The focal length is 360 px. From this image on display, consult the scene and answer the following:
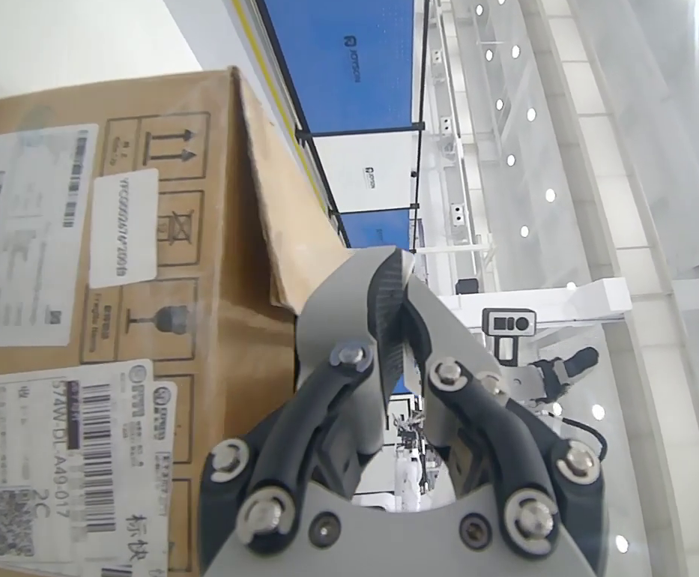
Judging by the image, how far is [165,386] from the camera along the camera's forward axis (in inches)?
5.67

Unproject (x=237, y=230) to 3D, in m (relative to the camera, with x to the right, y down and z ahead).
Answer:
(-0.048, -0.025, 0.161)

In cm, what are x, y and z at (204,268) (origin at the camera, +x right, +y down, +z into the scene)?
(-5.7, -0.8, 15.0)

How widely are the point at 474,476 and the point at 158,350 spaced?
124mm

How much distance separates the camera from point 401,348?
11.8 cm

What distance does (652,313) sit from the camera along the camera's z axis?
3923mm

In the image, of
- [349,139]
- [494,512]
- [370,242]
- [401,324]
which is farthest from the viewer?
[370,242]

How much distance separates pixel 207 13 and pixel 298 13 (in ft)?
2.399

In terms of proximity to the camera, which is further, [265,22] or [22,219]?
[265,22]

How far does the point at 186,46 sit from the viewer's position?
42.0 cm

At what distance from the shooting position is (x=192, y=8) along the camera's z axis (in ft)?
5.222

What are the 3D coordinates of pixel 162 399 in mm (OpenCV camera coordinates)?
(-70, 41, 143)

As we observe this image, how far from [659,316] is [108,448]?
17.848 feet

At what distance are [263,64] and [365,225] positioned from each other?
2270 mm

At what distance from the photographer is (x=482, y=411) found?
2.93 inches

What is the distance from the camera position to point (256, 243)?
0.576 feet

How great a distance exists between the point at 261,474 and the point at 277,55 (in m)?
3.007

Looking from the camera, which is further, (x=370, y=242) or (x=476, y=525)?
(x=370, y=242)

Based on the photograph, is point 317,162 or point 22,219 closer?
point 22,219

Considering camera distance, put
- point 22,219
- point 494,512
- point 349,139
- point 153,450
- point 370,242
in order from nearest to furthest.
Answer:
1. point 494,512
2. point 153,450
3. point 22,219
4. point 349,139
5. point 370,242

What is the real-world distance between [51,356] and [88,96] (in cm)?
11.6

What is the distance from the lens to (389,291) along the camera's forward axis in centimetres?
11.3

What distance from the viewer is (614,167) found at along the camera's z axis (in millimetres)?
4276
